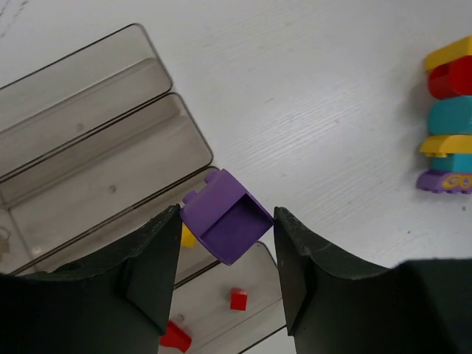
In the depth comparison of the yellow brick at pixel (458, 49) and the purple lego at pixel (225, 217), the closer one is the purple lego.
